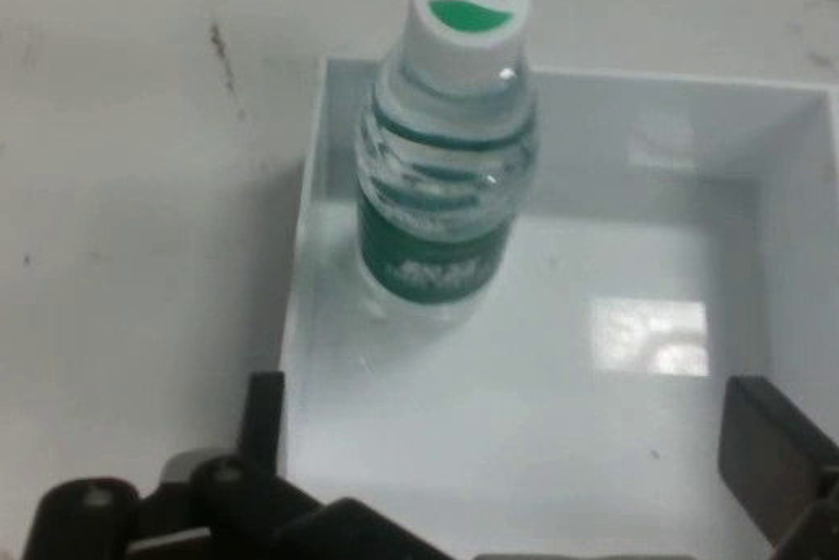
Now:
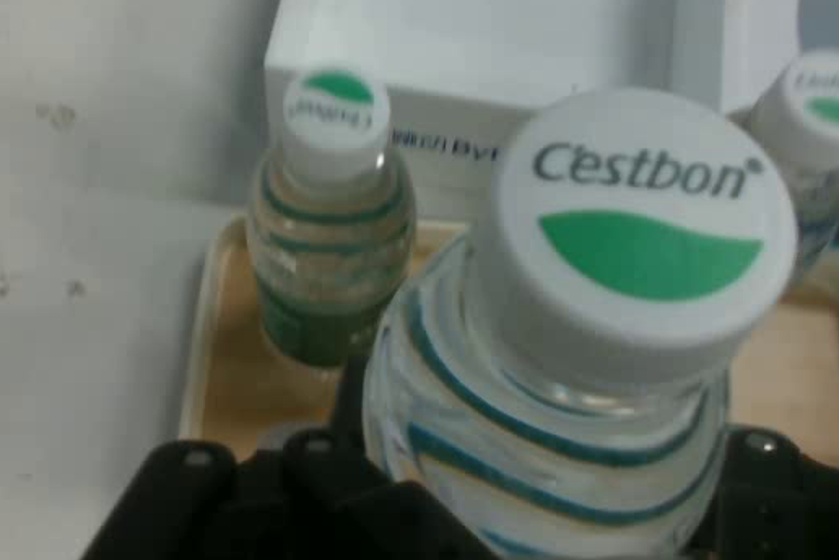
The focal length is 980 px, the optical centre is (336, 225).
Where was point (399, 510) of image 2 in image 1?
on the gripper
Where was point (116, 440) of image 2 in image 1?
out of view
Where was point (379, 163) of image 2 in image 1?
moved
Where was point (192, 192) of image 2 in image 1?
out of view
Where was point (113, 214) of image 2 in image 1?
out of view
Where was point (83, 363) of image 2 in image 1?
out of view
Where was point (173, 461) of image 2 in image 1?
on the gripper
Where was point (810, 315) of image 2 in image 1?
out of view
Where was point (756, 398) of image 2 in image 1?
out of view
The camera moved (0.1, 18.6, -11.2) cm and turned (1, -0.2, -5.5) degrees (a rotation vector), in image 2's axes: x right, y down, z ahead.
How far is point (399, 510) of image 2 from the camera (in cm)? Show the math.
Same point in image 1: it moves with the camera, so can't triangulate
Estimated depth ≈ 10.9 cm
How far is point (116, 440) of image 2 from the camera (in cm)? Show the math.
Same point in image 1: out of view, so can't triangulate
Estimated depth ≈ 42.3 cm
